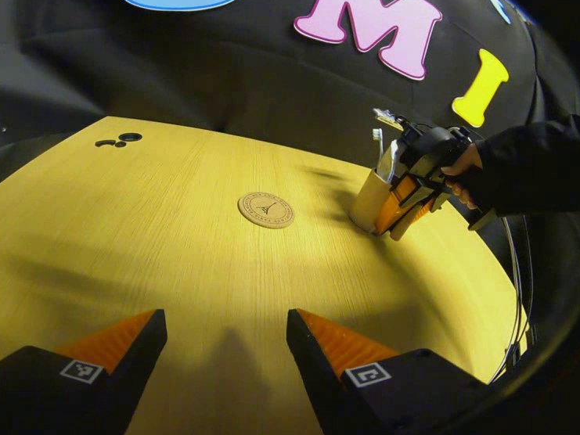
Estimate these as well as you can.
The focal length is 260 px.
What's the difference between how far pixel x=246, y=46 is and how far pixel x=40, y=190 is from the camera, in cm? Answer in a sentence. The additional distance from the camera to pixel x=246, y=46, beyond pixel x=40, y=190, is 17.3 cm.
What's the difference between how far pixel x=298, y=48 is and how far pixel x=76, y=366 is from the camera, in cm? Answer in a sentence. The additional distance from the camera to pixel x=298, y=48, beyond pixel x=76, y=366, is 36.3 cm.
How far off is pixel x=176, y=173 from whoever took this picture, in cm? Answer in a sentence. The z-distance from the camera to pixel x=176, y=173 is 38.0 cm.
